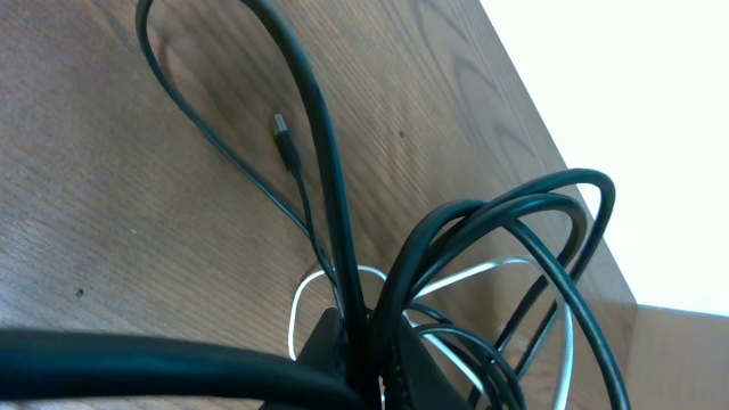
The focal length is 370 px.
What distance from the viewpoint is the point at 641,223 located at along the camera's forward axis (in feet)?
2.188

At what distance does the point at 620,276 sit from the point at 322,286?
78.4 cm

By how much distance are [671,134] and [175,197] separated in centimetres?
60.9

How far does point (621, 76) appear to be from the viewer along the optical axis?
467 millimetres

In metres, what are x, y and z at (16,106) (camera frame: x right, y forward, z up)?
(-0.174, 0.182, 0.049)

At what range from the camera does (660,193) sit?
59.2cm

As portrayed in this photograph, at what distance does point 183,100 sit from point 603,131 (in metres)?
0.562

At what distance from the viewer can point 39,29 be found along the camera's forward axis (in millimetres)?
188

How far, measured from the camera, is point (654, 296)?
0.836 metres

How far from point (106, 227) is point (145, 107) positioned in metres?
0.073

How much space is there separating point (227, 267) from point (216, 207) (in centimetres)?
4.0

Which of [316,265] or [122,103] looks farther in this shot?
[316,265]

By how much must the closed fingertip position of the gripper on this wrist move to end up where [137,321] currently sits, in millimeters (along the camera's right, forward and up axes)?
(-133, 118, -34)

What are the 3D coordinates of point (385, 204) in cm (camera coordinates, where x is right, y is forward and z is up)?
(1.7, 34.4, 0.1)

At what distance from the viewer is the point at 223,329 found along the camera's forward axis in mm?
245

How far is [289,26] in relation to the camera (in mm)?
275

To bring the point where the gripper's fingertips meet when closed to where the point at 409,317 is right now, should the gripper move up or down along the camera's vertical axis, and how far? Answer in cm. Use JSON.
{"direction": "down", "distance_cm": 7.4}

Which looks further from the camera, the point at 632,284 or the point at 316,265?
the point at 632,284

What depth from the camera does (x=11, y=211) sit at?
0.180m

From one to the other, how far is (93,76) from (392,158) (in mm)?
231

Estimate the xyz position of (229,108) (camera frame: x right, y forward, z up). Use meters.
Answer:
(-0.094, 0.251, 0.066)

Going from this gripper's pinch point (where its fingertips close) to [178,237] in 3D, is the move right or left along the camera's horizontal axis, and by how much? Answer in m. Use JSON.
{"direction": "left", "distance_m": 0.116}

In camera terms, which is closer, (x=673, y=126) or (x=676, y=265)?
(x=673, y=126)

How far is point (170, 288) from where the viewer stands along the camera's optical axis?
0.738 ft

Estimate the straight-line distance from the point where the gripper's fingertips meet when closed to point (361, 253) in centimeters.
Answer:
22.9

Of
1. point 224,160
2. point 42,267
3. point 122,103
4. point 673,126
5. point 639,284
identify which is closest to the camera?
point 42,267

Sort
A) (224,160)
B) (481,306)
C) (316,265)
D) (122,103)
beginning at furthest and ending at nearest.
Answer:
1. (481,306)
2. (316,265)
3. (224,160)
4. (122,103)
